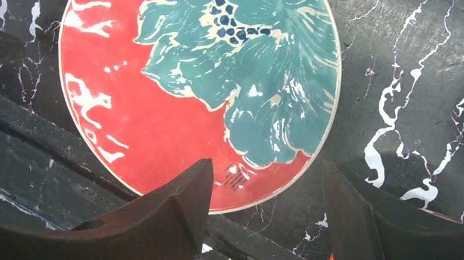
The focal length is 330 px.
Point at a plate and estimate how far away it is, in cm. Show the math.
Location: (201, 62)
Edges: (60, 77), (340, 77)
Size in the image = 340 - 60 = 280 px
Real size ≈ 21.1 cm
Depth = focal length · real size / size in the image = 330 · 21.1 / 280 = 24.9 cm
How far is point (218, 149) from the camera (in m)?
0.256
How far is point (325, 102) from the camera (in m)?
0.225
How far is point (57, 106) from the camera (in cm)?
29.3
